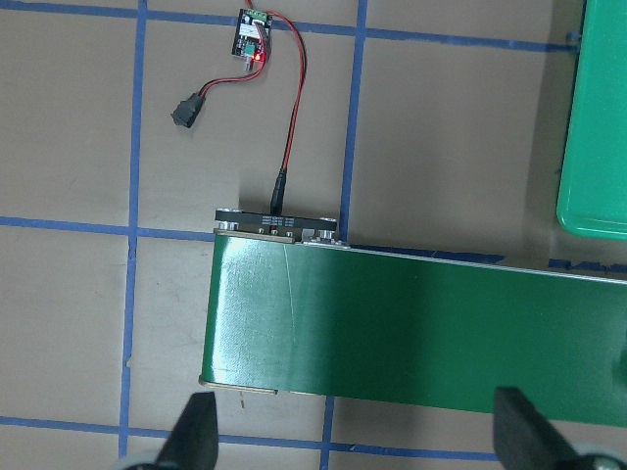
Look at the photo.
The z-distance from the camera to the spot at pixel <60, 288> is 52.4 cm.
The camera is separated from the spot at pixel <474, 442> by 54.1 cm.
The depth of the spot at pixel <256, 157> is 51.1 cm.
